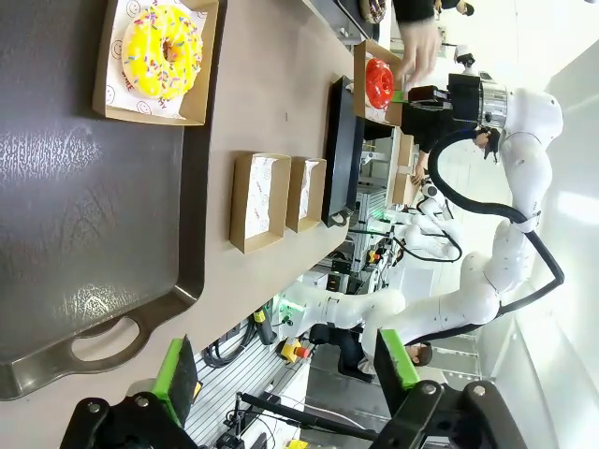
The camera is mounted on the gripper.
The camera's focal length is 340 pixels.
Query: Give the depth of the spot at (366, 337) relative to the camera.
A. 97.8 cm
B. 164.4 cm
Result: A
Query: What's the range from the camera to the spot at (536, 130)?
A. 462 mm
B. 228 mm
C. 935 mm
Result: A
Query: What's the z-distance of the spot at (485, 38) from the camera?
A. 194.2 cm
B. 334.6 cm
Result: B
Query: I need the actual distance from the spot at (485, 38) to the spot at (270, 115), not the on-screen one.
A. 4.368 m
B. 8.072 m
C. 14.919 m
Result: A
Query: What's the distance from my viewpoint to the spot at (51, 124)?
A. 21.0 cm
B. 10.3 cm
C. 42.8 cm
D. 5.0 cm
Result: A
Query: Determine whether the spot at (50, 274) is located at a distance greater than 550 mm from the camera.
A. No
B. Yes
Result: A
